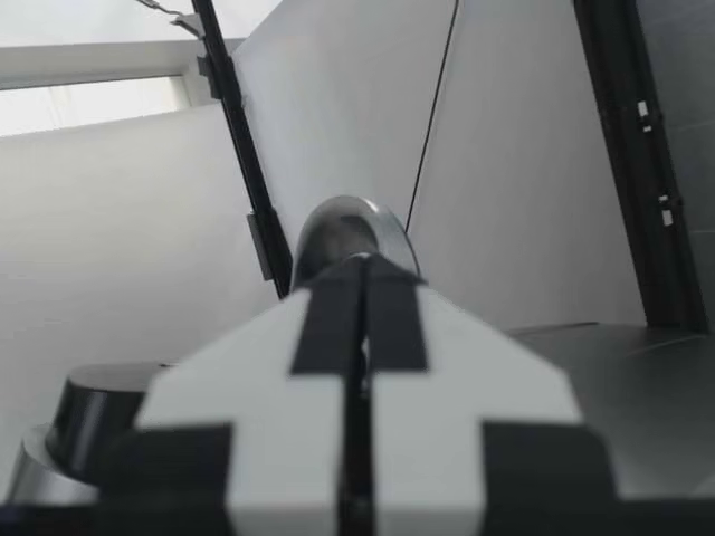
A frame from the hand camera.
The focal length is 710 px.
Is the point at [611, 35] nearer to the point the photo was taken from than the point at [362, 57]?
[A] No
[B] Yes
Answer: [B] Yes
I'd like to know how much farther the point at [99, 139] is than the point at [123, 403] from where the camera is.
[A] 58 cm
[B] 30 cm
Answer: [A] 58 cm
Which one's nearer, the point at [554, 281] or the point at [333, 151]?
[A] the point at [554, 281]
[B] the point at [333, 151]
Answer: [A] the point at [554, 281]
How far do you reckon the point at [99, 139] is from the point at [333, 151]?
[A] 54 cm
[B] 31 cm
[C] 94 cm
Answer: [B] 31 cm
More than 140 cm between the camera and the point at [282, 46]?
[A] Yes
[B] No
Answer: [B] No
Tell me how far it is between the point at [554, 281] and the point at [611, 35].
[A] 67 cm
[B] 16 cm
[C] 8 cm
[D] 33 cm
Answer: [B] 16 cm
